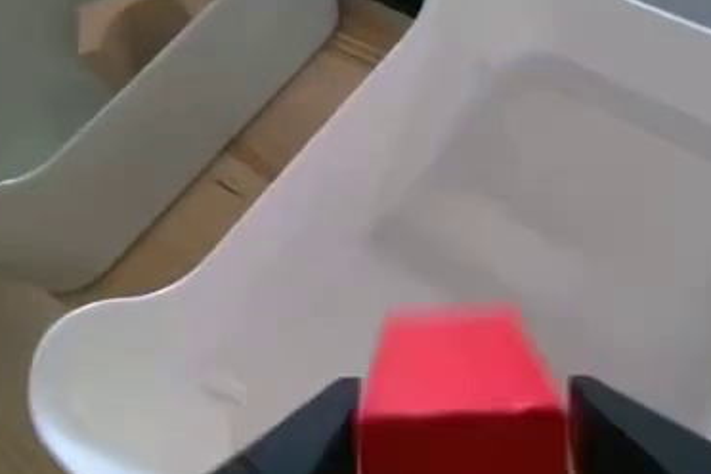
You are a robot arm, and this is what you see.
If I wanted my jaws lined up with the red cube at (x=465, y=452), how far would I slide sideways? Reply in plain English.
Best guess: 0.3 cm left.
